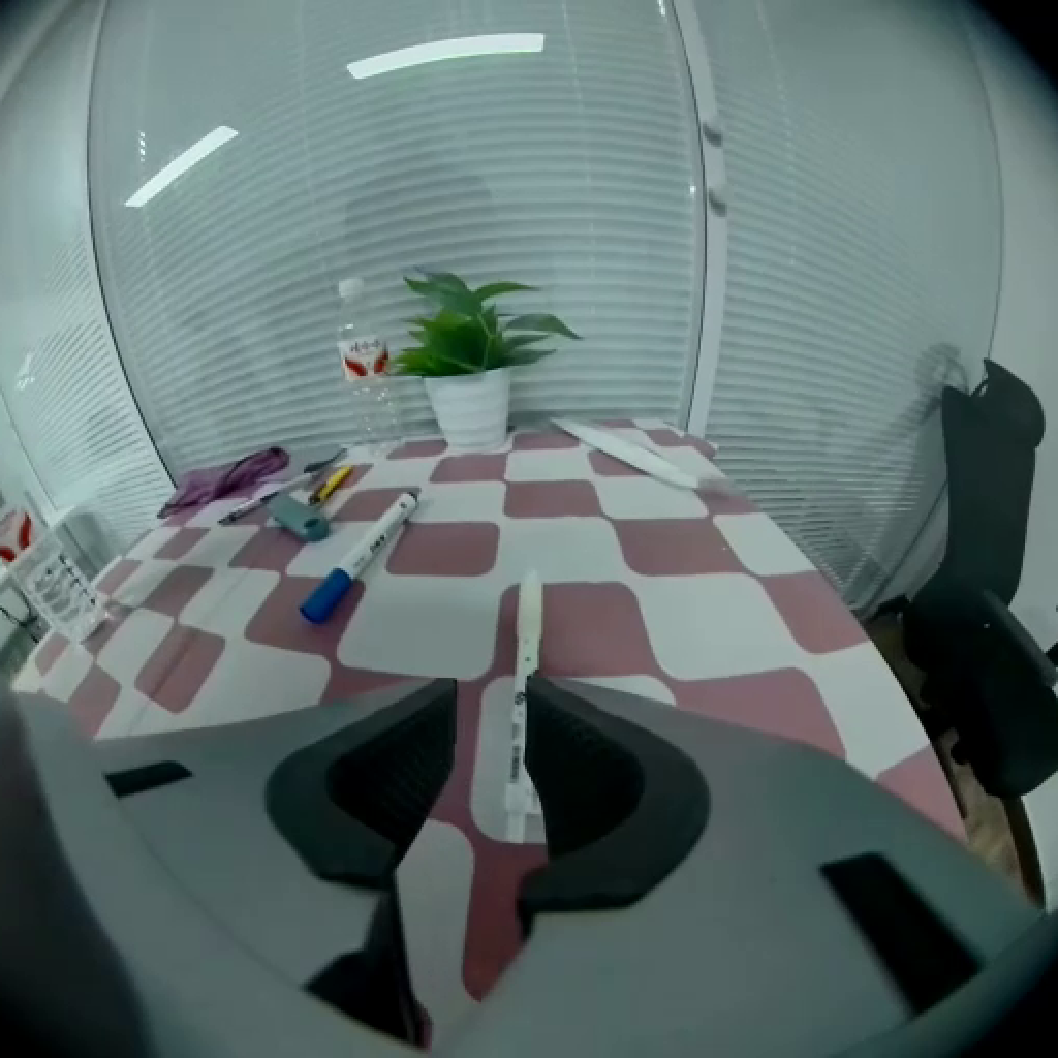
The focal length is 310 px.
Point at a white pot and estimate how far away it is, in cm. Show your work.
Position in the image: (468, 408)
Edges: (436, 415), (508, 407)
Span in pixels = sqrt((508 - 436)^2 + (415 - 407)^2) = 72 px
Real span: about 8.6 cm
Distance = focal length * real span / span in pixels = 310 * 8.6 / 72 = 37.0 cm
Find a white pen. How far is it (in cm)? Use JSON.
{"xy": [527, 623], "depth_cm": 16.3}
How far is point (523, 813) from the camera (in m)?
0.108
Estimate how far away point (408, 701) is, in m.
0.084
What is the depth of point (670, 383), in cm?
43.7
